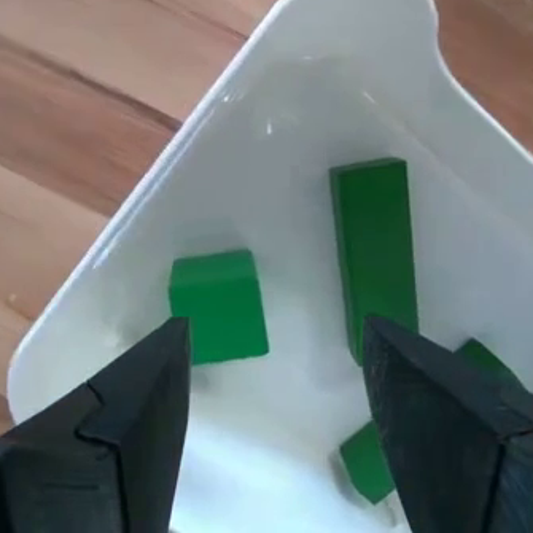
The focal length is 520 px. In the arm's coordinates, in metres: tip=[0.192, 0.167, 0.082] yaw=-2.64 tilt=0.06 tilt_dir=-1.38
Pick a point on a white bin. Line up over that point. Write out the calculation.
White bin: at (239, 167)
Spot straight below the gripper: (256, 221)
Gap right in the picture ≈ -0.007 m
Gap up in the picture ≈ 0.021 m
Picture right, in the arm's axes = (cos(yaw), sin(yaw)) = (cos(-2.64), sin(-2.64)) = (-0.877, -0.481)
Picture up, in the arm's axes = (-sin(yaw), cos(yaw)) = (0.481, -0.877)
Move = gap right × picture right + gap up × picture up = -0.007 × (-0.877, -0.481) + 0.021 × (0.481, -0.877) = (0.016, -0.015) m
Target = tip + move = (0.192, 0.167) + (0.016, -0.015) = (0.208, 0.152) m
Length of the move = √(0.016² + (-0.015)²) = 0.022 m
Already lined up (within 0.02 m)? 0.022 ≥ 0.02, so no
